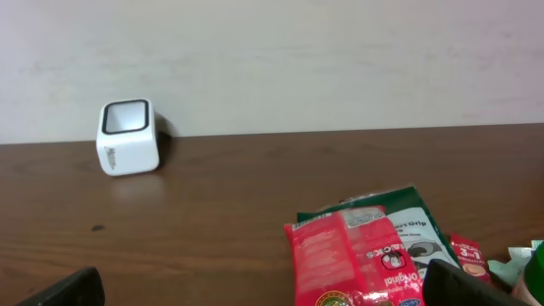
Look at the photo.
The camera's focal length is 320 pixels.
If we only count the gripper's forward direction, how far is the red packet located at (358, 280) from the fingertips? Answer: 5 inches from the fingertips.
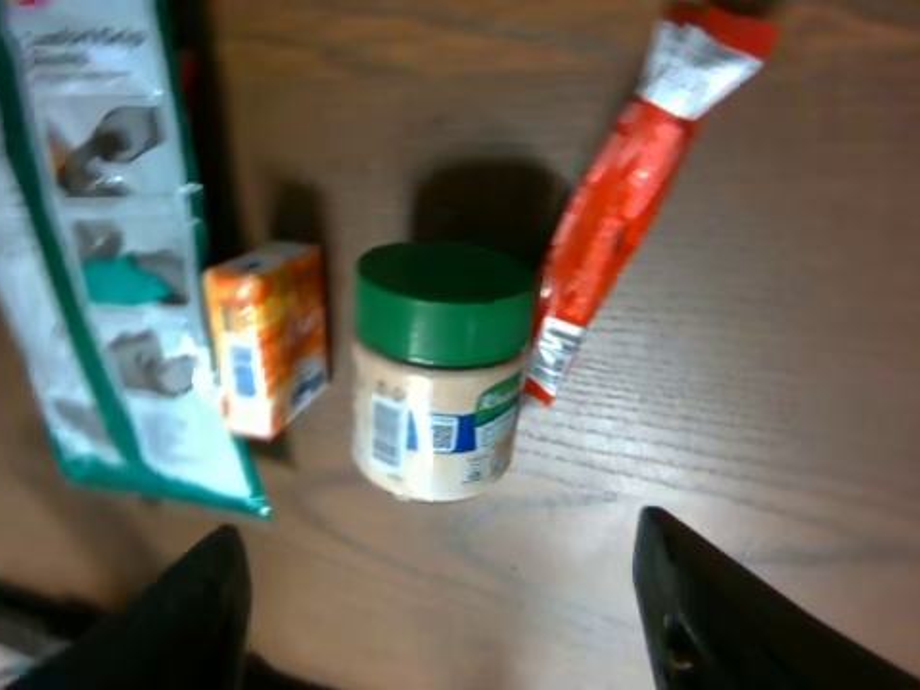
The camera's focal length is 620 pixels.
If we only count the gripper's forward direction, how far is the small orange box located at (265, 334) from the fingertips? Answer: 6 inches from the fingertips.
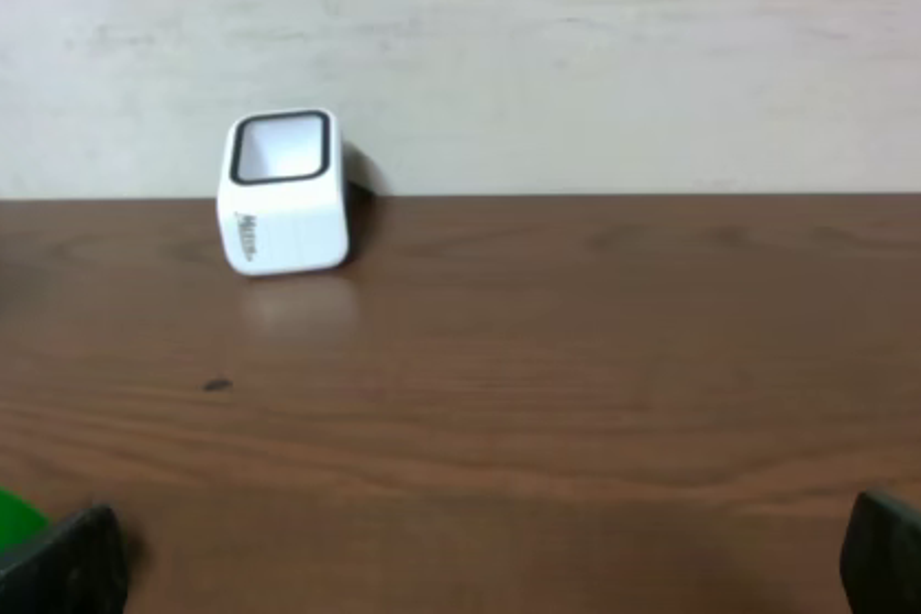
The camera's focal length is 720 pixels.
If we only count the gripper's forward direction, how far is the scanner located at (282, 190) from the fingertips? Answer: 16 inches from the fingertips.
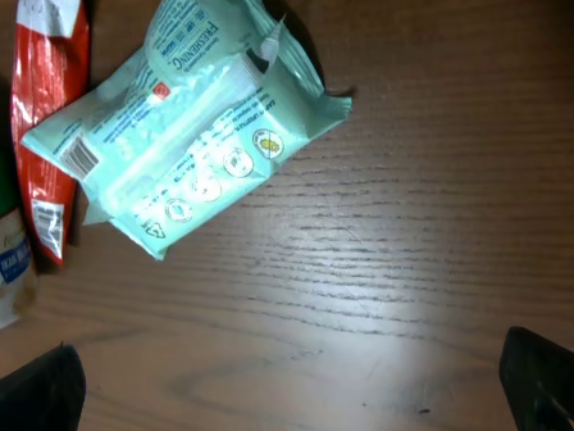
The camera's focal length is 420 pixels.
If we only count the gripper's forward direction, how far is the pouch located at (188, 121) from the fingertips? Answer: 3 inches from the fingertips.
